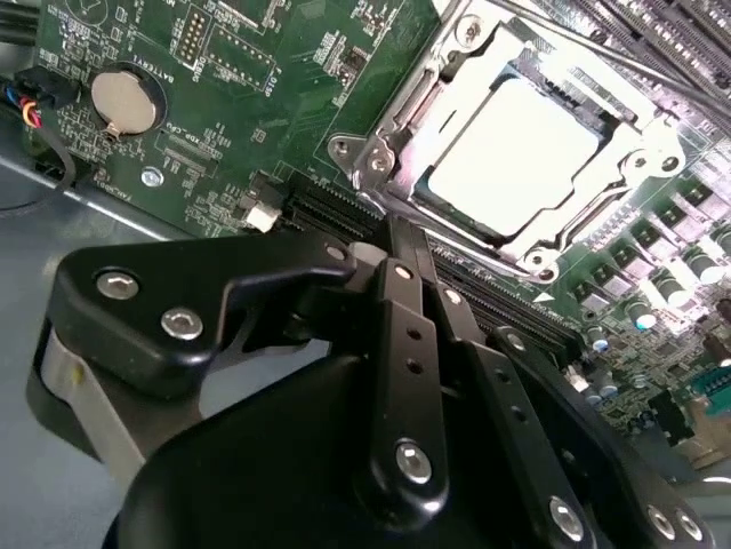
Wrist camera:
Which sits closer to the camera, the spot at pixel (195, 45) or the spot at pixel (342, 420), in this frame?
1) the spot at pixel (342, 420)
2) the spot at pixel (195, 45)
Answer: 1
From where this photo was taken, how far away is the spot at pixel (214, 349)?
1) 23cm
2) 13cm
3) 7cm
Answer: 3
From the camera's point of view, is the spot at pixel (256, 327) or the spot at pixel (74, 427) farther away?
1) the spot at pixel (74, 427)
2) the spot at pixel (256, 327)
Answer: 2
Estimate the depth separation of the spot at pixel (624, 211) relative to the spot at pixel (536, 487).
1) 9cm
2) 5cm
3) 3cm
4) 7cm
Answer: 1
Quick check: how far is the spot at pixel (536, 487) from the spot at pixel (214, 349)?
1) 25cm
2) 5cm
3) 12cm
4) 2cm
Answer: 2
